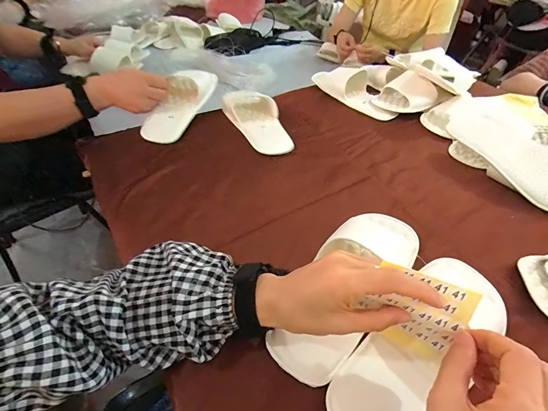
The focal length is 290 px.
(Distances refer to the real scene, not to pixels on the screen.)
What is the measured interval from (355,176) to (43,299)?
0.47m

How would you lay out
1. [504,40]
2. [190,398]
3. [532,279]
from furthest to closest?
[504,40] > [532,279] > [190,398]

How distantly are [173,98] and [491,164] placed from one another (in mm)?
626

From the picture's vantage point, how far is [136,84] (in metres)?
0.53

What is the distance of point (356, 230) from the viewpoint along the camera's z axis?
40.4 centimetres

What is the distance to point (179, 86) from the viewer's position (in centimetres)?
61.4

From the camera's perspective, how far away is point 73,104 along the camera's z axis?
542mm

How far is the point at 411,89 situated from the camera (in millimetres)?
652

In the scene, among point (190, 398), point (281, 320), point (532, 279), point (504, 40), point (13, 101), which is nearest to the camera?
point (281, 320)

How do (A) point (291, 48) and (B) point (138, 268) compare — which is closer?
(B) point (138, 268)

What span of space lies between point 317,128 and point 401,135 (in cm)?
17.8

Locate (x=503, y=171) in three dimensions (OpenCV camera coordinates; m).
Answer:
(0.407, -0.059, 0.522)

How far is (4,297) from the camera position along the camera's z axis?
25.9cm

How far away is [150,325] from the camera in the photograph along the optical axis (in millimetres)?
289

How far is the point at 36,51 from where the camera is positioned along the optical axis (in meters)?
0.87

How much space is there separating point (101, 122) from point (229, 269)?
464 mm

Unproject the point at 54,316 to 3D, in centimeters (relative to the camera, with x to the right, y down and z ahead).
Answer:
(-19.9, 10.1, 26.8)

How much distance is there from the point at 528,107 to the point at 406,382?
734mm

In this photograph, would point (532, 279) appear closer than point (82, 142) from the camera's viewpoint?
Yes

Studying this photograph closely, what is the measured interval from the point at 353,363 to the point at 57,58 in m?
1.15

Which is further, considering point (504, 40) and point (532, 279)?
point (504, 40)

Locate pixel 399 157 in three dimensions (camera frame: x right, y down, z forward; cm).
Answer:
(24.1, -9.3, 56.7)

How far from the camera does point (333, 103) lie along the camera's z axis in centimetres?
71.1
